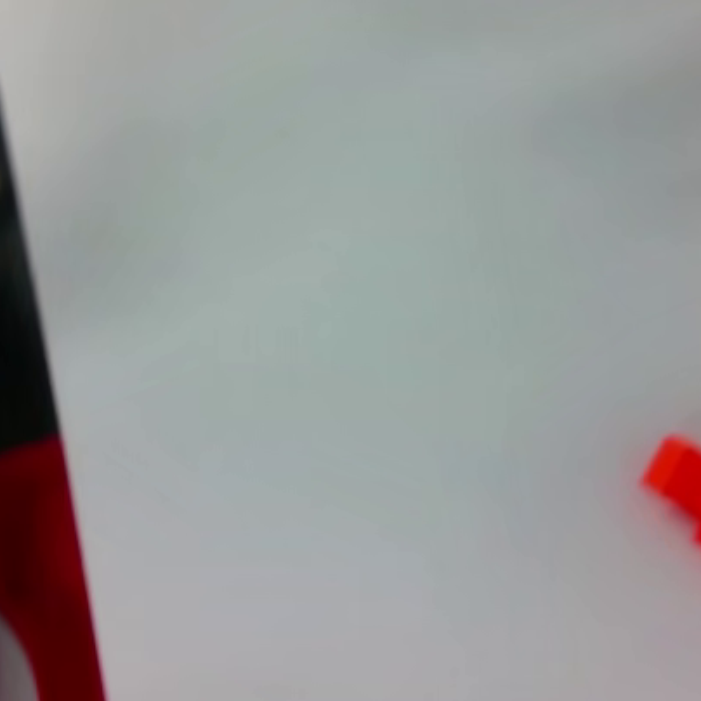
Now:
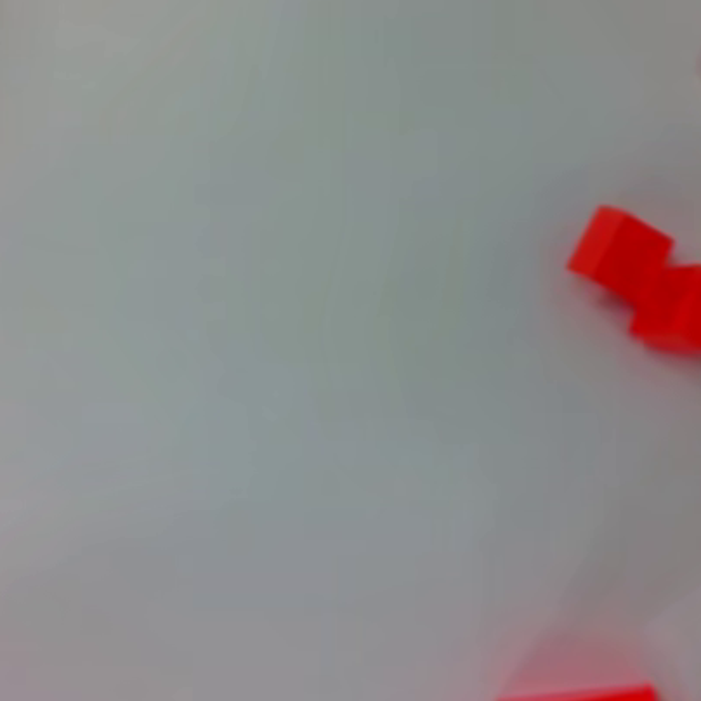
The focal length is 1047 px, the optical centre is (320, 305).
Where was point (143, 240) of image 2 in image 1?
[292, 435]
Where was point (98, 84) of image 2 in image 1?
[261, 306]
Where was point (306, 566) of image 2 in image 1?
out of view
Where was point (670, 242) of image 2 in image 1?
out of view
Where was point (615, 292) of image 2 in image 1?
[681, 507]
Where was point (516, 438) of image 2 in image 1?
[598, 623]
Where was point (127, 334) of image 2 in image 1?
[277, 512]
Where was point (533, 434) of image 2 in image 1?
[612, 621]
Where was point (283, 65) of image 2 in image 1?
[411, 300]
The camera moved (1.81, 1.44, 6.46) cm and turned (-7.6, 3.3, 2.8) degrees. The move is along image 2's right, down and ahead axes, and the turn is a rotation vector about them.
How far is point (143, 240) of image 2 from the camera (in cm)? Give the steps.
Match in image 1: (292, 435)
Lens distortion: small
With the camera's turn undone = (292, 435) rotated by (7.6, -3.3, -2.8) degrees = (235, 298)
Shift in x = 235 − 143 = 92 px
Pixels from centre = 235 − 320 = -85 px
Depth = (focal length × move right − pixels from centre × move ahead) / shift = (1047 × 1.81 − (-85) × 6.46) / 92 = (1895.07 − (-549.1)) / 92 = 2444.17 / 92 = 26.6 cm
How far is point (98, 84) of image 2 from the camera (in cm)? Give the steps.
Match in image 1: (261, 306)
Lens distortion: small
With the camera's turn undone = (261, 306) rotated by (7.6, -3.3, -2.8) degrees = (196, 170)
Shift in x = 196 − 98 = 98 px
Pixels from centre = 196 − 320 = -124 px
Depth = (focal length × move right − pixels from centre × move ahead) / shift = (1047 × 1.81 − (-124) × 6.46) / 98 = (1895.07 − (-801.04)) / 98 = 2696.11 / 98 = 27.5 cm
